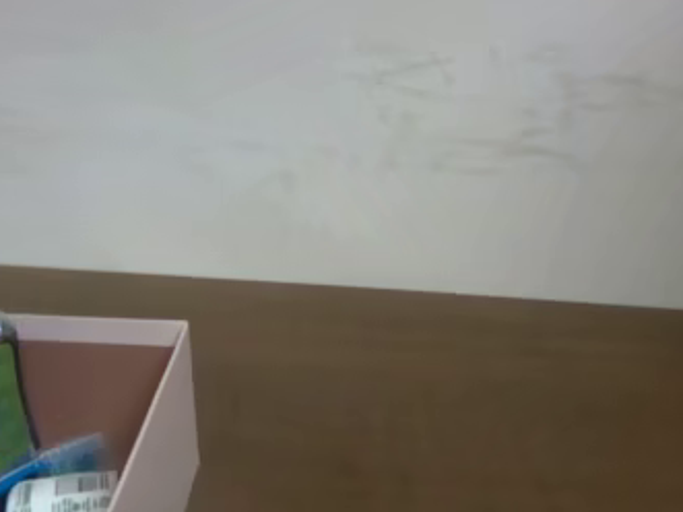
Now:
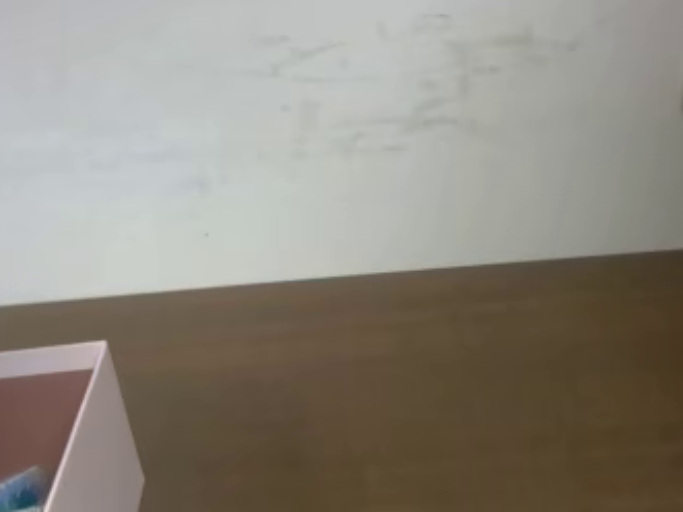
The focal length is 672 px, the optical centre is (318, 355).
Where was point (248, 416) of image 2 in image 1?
[306, 415]
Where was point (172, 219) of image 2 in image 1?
[253, 210]
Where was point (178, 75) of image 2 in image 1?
[283, 70]
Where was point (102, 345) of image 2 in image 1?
[183, 325]
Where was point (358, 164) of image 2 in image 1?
[445, 182]
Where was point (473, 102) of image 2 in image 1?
[572, 136]
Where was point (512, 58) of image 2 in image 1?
[619, 98]
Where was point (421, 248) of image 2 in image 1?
[495, 275]
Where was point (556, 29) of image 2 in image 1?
[669, 75]
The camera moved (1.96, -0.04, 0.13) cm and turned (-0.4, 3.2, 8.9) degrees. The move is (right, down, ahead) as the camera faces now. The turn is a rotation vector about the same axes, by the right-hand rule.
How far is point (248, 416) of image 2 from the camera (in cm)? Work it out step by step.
Same point in image 1: (306, 415)
Lens distortion: small
Without the rotation = (306, 415) rotated by (0.4, -3.2, -8.9) degrees = (278, 414)
Disparity in x = 278 - 248 = 30 px
Pixels from centre = 278 - 318 = -40 px
Depth = (focal length * move right - pixels from centre * move ahead) / disparity = (672 * 1.96 - (-40) * 0.13) / 30 = (1317.12 - (-5.2)) / 30 = 1322.32 / 30 = 44.1 cm
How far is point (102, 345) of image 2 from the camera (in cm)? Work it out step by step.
Same point in image 1: (183, 325)
Lens distortion: small
Without the rotation = (183, 325) rotated by (0.4, -3.2, -8.9) degrees = (140, 344)
Disparity in x = 140 - 102 = 38 px
Pixels from centre = 140 - 318 = -178 px
Depth = (focal length * move right - pixels from centre * move ahead) / disparity = (672 * 1.96 - (-178) * 0.13) / 38 = (1317.12 - (-23.14)) / 38 = 1340.26 / 38 = 35.3 cm
